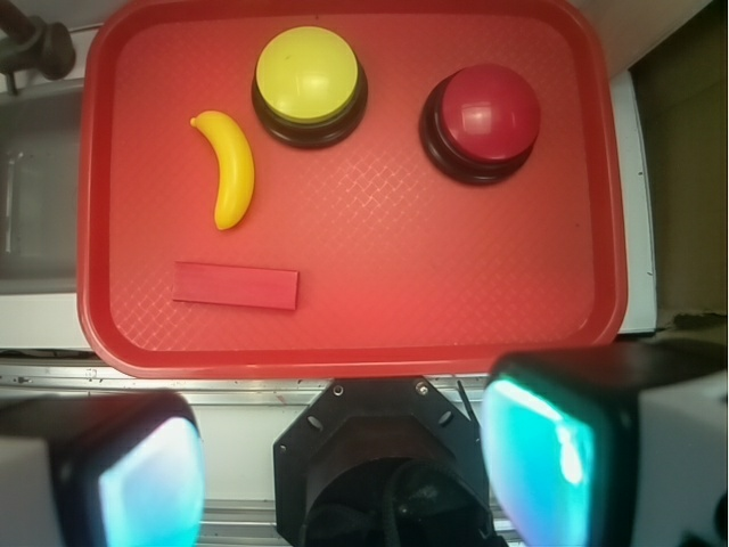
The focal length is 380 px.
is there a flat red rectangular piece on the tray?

yes, there is

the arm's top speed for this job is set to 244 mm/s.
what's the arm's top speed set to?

the arm's top speed is set to 244 mm/s.

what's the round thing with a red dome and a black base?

a push button

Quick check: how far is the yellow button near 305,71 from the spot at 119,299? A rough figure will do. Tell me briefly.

Somewhere around 22 cm.

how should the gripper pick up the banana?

gently, around its middle

